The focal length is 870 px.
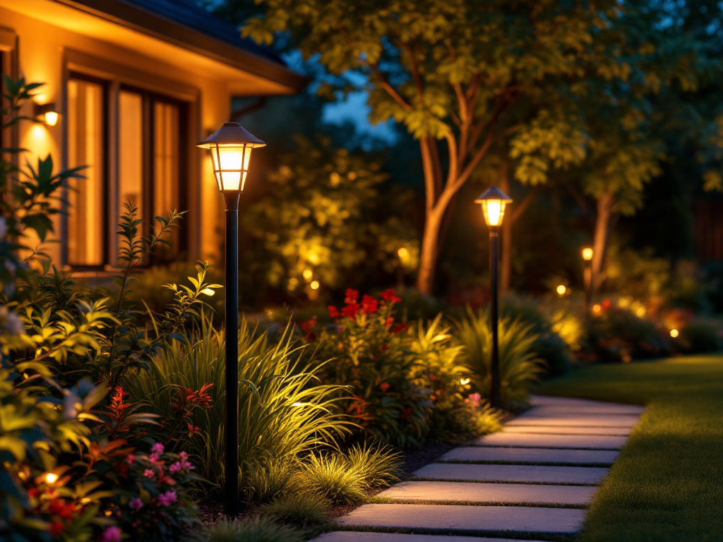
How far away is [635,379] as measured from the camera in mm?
10252

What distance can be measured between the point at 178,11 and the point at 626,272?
39.7 ft

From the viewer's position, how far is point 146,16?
28.1 ft

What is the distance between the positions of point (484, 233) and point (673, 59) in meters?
8.12

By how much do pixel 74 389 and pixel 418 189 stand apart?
16144 millimetres

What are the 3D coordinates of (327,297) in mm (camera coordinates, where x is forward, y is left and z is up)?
(14850, 581, -451)

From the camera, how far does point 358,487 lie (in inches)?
191

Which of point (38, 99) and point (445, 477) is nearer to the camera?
point (445, 477)

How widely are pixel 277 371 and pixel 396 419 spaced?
5.03 ft

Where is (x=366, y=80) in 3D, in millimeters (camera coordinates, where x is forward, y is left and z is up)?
(12013, -74, 2634)

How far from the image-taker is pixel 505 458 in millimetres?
5887

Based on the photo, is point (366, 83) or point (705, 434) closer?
point (705, 434)

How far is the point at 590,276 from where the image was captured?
14.6 metres

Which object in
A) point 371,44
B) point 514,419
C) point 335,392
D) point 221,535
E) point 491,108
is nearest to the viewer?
point 221,535

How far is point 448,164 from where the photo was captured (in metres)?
17.9

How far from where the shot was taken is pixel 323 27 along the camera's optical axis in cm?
1015

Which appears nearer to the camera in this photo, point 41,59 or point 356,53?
point 41,59

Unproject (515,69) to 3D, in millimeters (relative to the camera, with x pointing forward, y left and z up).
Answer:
(11048, -1959, 2572)

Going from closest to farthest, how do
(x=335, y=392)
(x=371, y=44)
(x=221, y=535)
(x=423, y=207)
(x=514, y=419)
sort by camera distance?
(x=221, y=535)
(x=335, y=392)
(x=514, y=419)
(x=371, y=44)
(x=423, y=207)

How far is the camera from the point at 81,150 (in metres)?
10.0

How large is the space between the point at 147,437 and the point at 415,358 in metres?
2.71

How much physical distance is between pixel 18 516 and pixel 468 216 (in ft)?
55.9

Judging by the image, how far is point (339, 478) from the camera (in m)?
4.80
